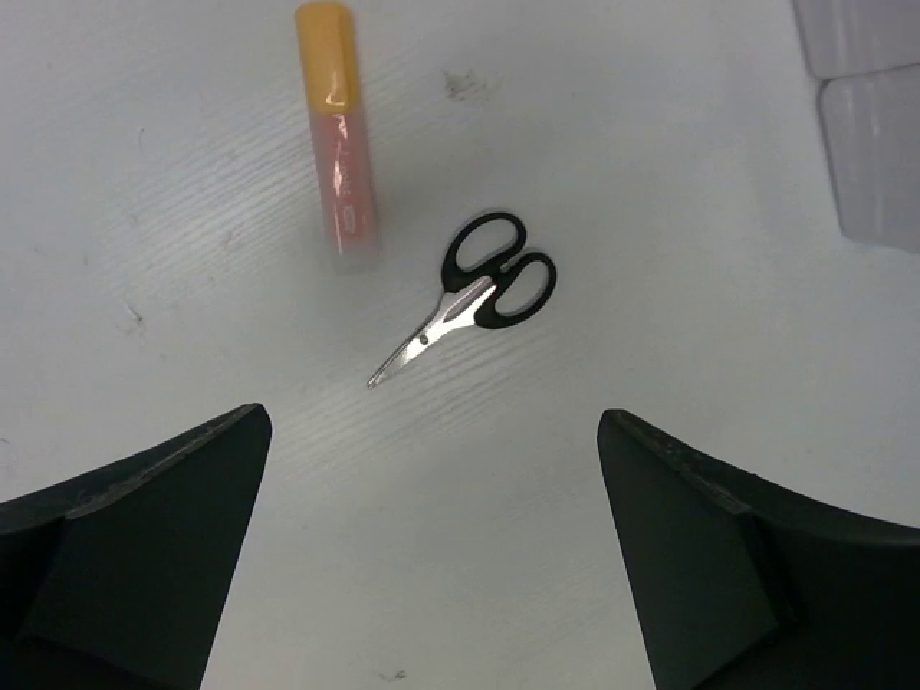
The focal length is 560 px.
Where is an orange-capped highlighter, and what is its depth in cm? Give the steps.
Pixel: (324, 22)
Opposite edges: (311, 138), (366, 130)
Apparent size = √((366 − 311)² + (138 − 130)²) = 56 px
True size ≈ 2.5 cm
Distance from the camera = focal length × true size ÷ apparent size = 560 × 2.5 ÷ 56 = 25.0 cm
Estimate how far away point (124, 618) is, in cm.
8.5
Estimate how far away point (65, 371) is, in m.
0.28
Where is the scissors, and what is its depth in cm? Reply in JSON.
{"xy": [470, 295], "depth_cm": 29.6}
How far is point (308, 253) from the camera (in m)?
0.28
